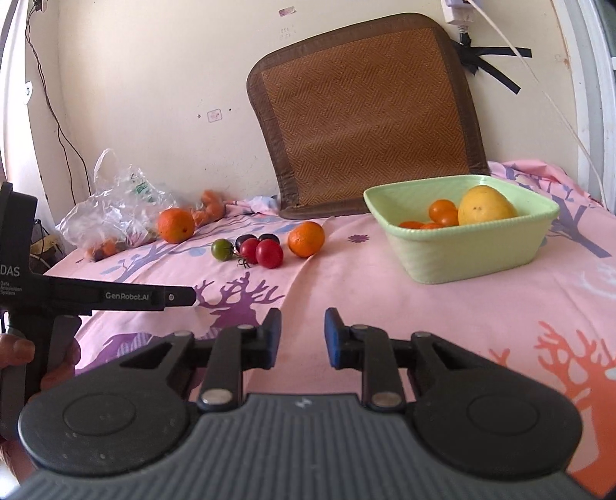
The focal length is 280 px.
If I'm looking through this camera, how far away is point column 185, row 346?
0.079 meters

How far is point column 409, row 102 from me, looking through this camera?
0.415 meters

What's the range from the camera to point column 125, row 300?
0.164 meters

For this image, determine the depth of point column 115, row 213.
0.521 meters

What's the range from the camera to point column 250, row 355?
0.090 meters

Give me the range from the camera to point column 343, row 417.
0.050 meters

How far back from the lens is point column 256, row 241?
0.321 meters

